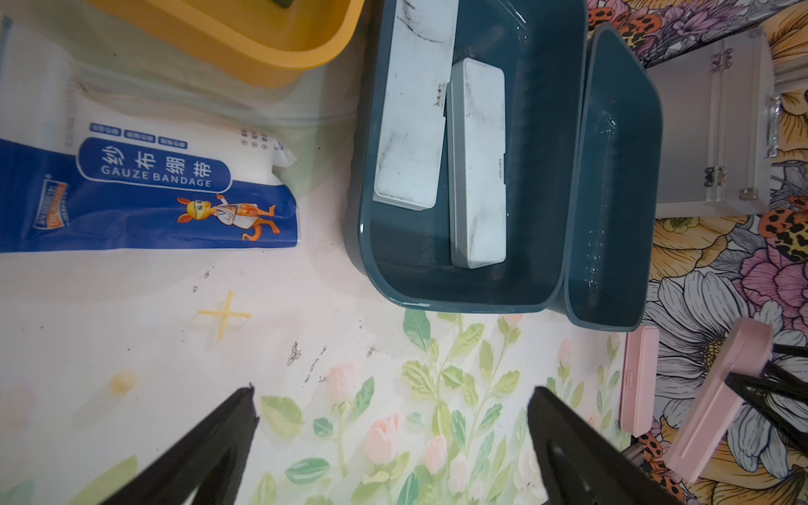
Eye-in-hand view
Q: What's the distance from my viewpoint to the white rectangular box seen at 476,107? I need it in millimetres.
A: 280 mm
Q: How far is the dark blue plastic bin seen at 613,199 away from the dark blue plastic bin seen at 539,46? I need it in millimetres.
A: 284 mm
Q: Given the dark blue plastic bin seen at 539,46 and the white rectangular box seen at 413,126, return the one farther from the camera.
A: the dark blue plastic bin
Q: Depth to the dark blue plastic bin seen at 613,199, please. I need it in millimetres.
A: 486 mm
